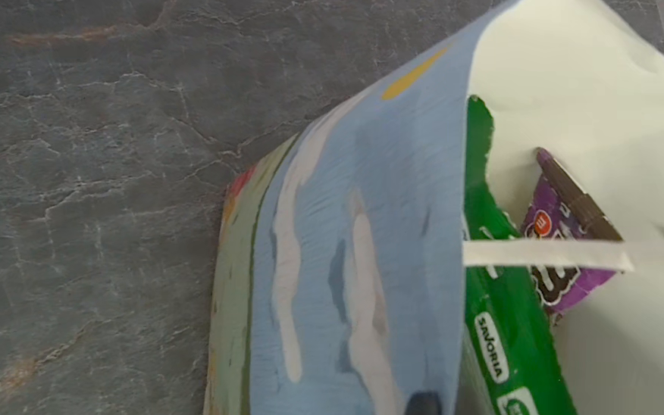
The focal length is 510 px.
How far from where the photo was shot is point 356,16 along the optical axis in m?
0.415

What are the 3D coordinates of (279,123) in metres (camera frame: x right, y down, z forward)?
(-0.034, -0.057, 0.373)

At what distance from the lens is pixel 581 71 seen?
0.466ft

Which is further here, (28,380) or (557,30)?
(28,380)

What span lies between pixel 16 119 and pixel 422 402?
0.988 feet

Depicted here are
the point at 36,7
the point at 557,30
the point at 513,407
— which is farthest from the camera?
the point at 36,7

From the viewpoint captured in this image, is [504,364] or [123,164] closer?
[504,364]

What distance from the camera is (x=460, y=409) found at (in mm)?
88

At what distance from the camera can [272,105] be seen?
0.373 meters

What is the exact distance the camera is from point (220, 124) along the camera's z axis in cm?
35.7

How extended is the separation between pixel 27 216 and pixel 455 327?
0.290m

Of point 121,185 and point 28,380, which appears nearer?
point 28,380

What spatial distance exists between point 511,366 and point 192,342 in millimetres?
214

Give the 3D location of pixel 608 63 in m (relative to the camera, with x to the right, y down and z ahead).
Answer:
(0.083, -0.040, 0.137)

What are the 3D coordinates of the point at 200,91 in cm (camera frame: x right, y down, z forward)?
(-8.4, -7.4, 35.6)

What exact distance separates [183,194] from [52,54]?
105 mm

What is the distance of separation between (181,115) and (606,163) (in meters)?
0.262

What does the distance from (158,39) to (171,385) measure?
0.648 ft

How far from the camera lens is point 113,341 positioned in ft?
1.039

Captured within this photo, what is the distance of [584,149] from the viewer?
0.611 ft

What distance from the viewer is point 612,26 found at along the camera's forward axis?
0.121 meters

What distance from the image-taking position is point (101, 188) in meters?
0.326

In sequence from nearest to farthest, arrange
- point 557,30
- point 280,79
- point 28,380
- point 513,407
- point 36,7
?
point 557,30 < point 513,407 < point 28,380 < point 36,7 < point 280,79
